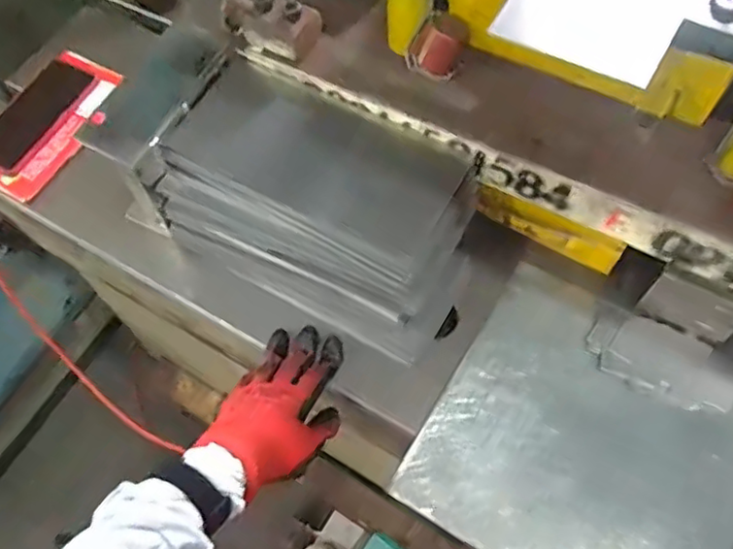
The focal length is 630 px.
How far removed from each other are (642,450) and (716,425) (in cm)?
7.0

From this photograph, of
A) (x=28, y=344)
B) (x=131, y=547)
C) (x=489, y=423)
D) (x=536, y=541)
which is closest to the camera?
(x=131, y=547)

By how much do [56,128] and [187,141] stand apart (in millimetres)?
241

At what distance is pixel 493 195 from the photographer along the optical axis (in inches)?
23.38

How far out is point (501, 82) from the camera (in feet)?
1.787

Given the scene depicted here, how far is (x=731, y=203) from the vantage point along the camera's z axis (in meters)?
0.498

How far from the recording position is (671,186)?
52.0 centimetres

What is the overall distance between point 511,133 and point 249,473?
352mm

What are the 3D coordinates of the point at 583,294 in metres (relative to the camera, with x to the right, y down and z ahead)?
(0.207, 0.019, 0.606)

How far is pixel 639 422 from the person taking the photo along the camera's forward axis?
1.809ft

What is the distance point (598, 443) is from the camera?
1.779 feet

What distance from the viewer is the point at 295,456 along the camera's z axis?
0.482 meters

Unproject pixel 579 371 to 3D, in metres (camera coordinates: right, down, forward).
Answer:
(0.191, 0.087, 0.570)

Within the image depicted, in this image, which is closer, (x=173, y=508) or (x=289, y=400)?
(x=173, y=508)

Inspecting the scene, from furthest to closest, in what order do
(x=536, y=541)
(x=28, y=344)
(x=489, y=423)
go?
(x=28, y=344)
(x=489, y=423)
(x=536, y=541)

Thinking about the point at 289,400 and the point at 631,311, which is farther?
the point at 631,311

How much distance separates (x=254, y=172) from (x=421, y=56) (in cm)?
18.2

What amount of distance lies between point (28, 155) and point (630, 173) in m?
0.639

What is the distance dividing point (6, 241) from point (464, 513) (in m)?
0.689

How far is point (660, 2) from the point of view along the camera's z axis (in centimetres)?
48.6

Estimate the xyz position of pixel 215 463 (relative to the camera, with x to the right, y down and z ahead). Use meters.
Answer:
(-0.110, 0.137, 0.446)

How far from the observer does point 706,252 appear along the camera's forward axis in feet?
1.646

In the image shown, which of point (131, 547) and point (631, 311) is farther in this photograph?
point (631, 311)
